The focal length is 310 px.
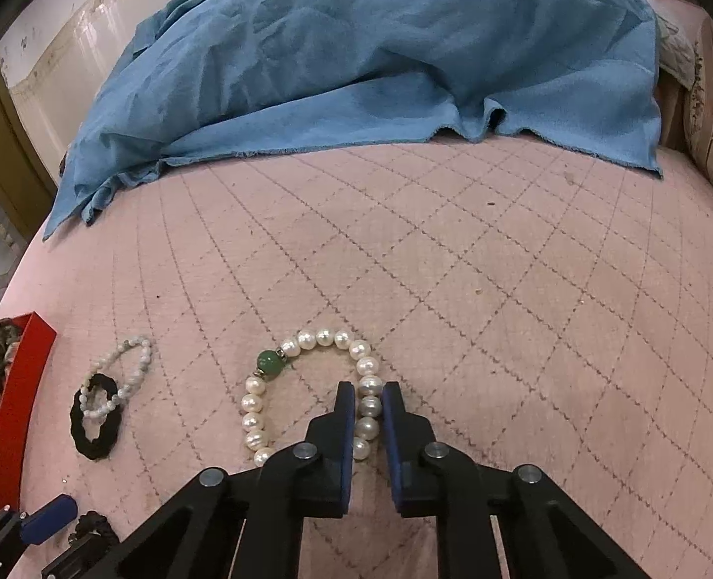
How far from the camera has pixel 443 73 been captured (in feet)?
0.839

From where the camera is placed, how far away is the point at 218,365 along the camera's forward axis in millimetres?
141

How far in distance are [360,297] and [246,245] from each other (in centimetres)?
9.4

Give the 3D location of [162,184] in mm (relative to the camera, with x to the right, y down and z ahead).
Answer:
(-249, -140, 318)

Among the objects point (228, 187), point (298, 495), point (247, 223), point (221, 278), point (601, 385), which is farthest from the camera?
point (228, 187)

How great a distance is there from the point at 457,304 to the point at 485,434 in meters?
0.063

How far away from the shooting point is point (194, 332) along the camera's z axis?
0.157 meters

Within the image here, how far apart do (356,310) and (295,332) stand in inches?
1.24

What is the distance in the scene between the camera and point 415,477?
67 millimetres

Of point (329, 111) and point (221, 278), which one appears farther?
point (329, 111)

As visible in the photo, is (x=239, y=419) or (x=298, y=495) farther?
(x=239, y=419)

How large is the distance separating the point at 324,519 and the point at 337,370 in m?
0.065

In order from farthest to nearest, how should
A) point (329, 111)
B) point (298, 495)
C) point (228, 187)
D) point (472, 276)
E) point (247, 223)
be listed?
1. point (329, 111)
2. point (228, 187)
3. point (247, 223)
4. point (472, 276)
5. point (298, 495)

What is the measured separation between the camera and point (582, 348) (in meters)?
0.112

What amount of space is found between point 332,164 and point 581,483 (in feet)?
0.890

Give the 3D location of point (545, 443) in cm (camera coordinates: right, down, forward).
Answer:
(7.5, 6.0, 9.2)

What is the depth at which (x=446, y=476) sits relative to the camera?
0.208 feet

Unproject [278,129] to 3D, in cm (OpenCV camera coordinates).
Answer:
(-8.6, -17.7, 29.5)

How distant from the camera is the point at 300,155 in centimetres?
27.0

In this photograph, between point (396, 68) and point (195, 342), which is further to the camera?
point (396, 68)

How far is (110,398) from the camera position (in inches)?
5.08

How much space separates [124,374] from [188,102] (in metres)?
0.330

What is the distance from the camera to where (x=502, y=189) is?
0.627ft
